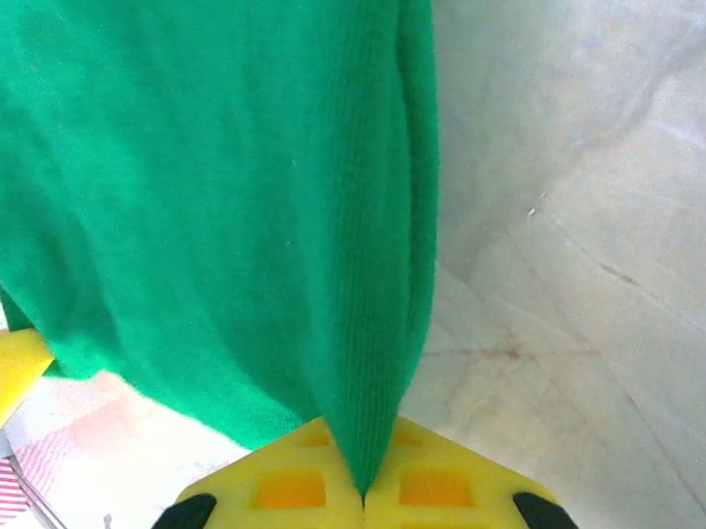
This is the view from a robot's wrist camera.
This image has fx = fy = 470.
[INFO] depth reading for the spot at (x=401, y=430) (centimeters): 8.1
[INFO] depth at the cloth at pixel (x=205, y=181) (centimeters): 11.0
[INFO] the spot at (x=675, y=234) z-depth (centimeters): 6.2
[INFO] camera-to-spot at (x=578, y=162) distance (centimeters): 6.7
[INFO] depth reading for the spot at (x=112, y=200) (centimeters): 13.5
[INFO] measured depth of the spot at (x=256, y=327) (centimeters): 11.4
